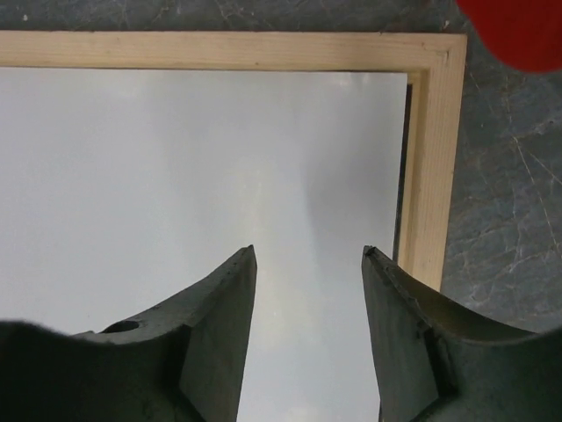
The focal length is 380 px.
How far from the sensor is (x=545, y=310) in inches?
7.59

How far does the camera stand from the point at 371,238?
20.2 cm

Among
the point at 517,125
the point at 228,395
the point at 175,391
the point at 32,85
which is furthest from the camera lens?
the point at 32,85

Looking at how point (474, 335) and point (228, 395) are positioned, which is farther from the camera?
point (228, 395)

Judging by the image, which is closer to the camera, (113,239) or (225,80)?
(225,80)

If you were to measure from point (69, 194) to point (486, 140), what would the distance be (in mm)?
231

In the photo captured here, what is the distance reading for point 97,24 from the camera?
20.8 centimetres

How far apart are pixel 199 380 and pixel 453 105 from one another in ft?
0.496

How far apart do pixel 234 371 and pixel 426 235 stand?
0.385 feet

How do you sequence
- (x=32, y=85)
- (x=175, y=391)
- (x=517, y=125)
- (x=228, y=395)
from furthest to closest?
(x=32, y=85) → (x=517, y=125) → (x=228, y=395) → (x=175, y=391)

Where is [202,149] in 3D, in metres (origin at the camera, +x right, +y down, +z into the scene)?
(-0.042, -0.033, 0.209)

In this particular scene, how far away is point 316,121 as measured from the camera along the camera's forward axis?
194mm

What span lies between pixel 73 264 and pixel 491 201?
24.2cm

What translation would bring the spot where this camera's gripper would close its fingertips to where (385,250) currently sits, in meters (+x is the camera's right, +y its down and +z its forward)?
(0.046, 0.004, 0.053)

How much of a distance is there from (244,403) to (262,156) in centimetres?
15.3

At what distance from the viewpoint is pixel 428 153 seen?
17.1 cm

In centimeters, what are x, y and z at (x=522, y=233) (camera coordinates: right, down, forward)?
(12.6, 1.2, 18.7)

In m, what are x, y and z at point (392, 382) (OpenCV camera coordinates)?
(0.028, 0.042, 0.091)

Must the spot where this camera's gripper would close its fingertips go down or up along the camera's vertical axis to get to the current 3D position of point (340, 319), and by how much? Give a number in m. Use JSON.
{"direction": "down", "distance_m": 0.045}

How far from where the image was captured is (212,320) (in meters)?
0.085

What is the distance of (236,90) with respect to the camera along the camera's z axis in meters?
0.198

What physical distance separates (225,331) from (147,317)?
0.069ft

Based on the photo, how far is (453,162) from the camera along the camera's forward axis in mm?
169

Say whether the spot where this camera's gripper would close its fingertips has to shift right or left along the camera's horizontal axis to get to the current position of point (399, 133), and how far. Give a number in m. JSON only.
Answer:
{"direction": "right", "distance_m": 0.048}

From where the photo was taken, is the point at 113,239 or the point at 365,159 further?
the point at 113,239

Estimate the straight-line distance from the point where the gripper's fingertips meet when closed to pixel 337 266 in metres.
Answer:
0.065

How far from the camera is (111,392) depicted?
51mm
